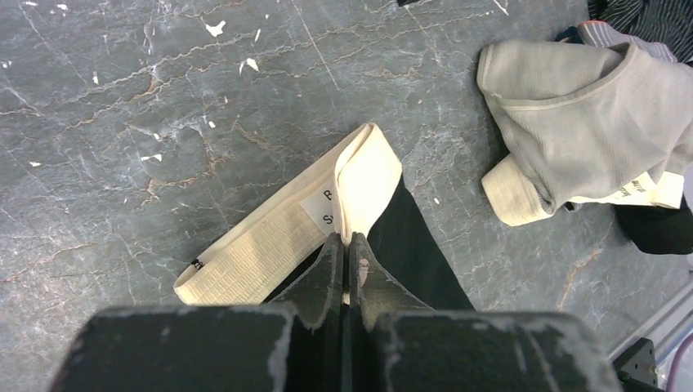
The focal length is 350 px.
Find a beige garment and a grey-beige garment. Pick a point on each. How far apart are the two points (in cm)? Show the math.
Beige garment: pixel (251, 259), depth ≈ 18.9 cm
Grey-beige garment: pixel (590, 105), depth ≈ 27.5 cm
Offset across the image ≈ 26.3 cm
Depth offset = 27.5 − 18.9 = 8.6 cm
Distance = √(offset across the image² + depth offset²) = √(26.3² + 8.6²) = 27.7 cm
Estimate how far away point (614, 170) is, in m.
0.279
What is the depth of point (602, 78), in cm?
27.2
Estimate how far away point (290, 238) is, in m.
0.196
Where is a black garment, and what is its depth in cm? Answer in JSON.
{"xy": [658, 228], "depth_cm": 37.1}
